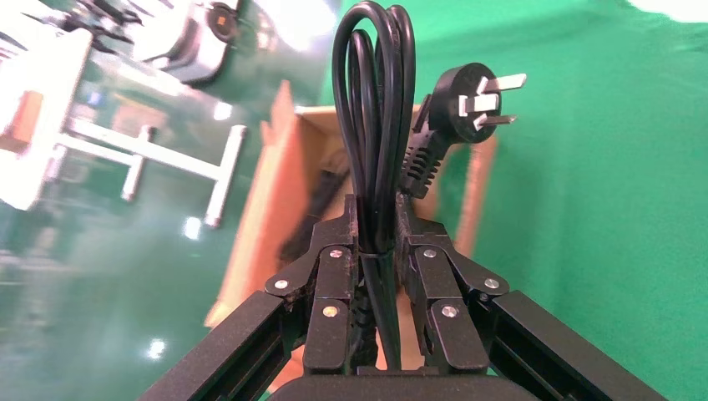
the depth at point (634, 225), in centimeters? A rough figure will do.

Around 23 cm.

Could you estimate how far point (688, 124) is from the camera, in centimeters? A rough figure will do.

Around 22 cm.

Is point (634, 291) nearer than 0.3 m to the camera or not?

Yes

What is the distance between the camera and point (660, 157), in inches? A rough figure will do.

Its depth is about 9 in.

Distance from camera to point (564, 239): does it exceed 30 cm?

No

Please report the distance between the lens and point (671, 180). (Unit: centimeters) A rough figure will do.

It's about 22 cm away.

